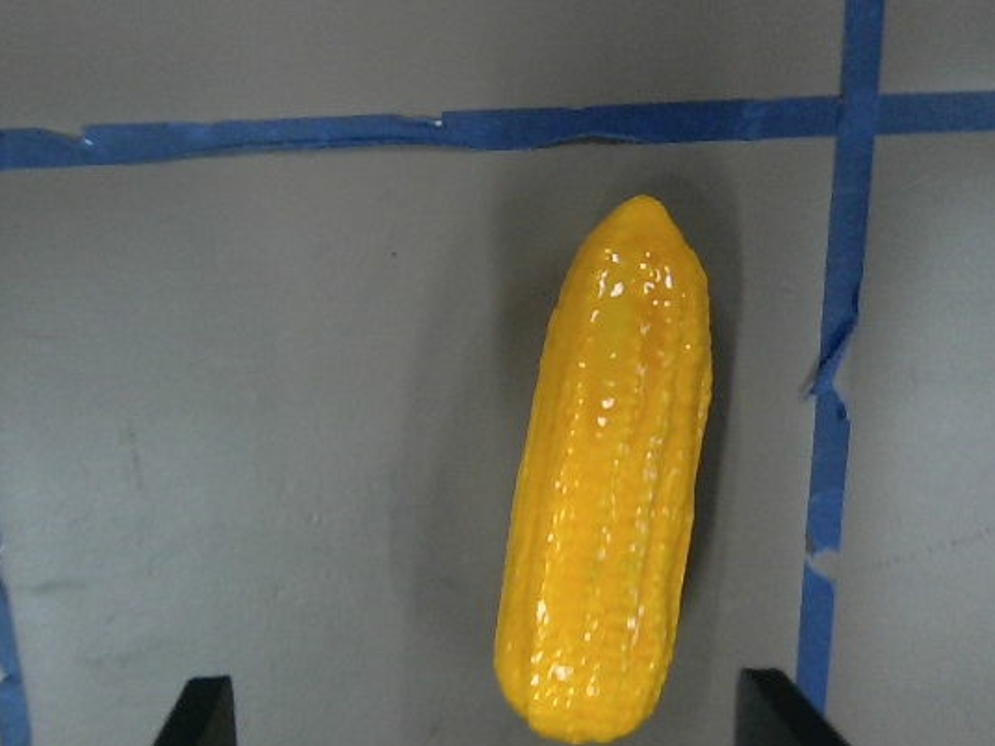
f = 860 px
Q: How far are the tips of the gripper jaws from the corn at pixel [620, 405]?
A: 74 mm
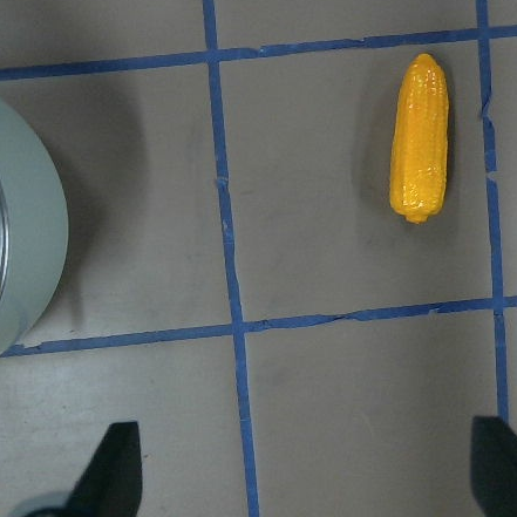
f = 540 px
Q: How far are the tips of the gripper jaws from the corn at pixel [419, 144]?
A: 328 mm
